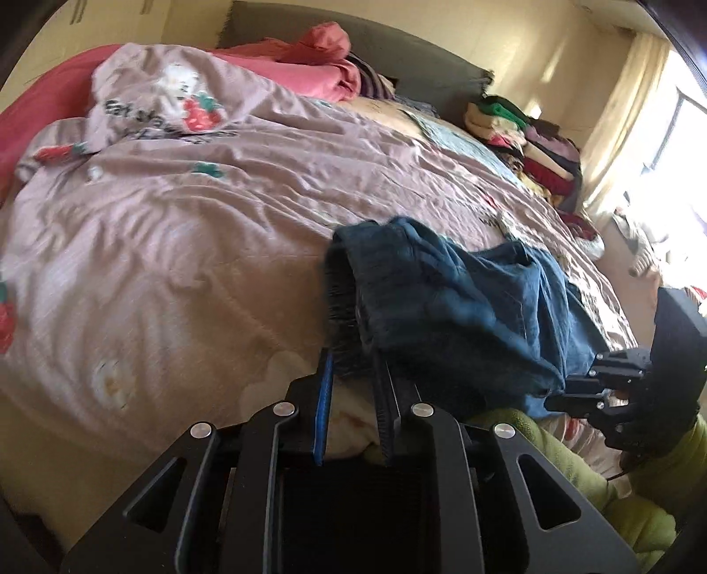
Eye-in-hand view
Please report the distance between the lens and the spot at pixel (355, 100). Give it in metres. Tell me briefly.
1.047 m, roughly.

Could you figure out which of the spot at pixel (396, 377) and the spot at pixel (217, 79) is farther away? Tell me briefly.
I think the spot at pixel (217, 79).

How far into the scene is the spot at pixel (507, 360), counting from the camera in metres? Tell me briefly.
I'd say 0.126 m.

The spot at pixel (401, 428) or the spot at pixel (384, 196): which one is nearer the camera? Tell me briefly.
The spot at pixel (401, 428) is the nearer one.

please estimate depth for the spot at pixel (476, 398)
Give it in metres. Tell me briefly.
Estimated at 0.136 m.

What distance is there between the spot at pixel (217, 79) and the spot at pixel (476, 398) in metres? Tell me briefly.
They're about 0.551 m apart.

